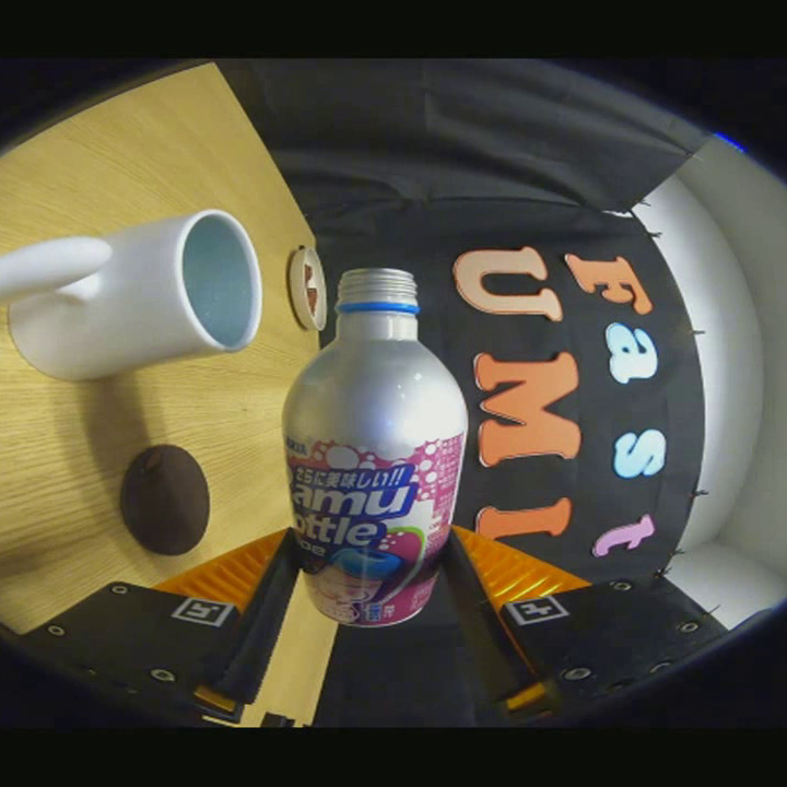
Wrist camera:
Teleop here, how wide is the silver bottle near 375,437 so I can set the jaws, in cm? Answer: 5.8 cm, roughly.
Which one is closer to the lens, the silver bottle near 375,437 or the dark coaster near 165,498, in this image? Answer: Closer: the silver bottle
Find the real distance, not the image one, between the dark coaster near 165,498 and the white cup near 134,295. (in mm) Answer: The distance is about 179 mm.
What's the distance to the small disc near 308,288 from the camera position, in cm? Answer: About 62.2 cm from the camera.
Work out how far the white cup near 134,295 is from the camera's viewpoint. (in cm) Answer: The white cup near 134,295 sits about 10.2 cm away.
